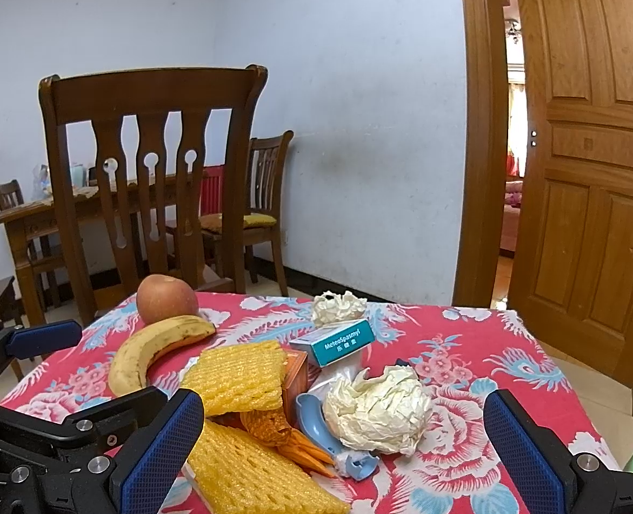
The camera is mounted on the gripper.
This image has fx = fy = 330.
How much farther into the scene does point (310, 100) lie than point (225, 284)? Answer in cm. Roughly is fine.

roughly 93 cm

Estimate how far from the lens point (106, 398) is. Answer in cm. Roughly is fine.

roughly 24 cm

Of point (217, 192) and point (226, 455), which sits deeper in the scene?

point (217, 192)

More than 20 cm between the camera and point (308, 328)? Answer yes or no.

yes

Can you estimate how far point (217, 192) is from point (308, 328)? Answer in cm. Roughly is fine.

roughly 201 cm

